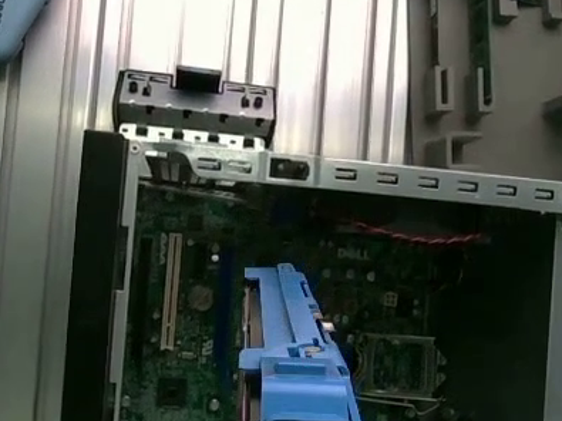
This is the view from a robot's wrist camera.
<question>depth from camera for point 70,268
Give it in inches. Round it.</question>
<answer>17in.</answer>
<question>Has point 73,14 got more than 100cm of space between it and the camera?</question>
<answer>No.</answer>
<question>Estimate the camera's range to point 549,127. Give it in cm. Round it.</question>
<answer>50cm.</answer>
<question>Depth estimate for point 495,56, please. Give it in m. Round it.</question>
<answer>0.49m.</answer>
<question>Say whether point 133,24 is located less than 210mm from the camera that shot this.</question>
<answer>No.</answer>
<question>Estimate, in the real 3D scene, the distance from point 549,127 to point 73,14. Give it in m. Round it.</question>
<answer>0.41m.</answer>
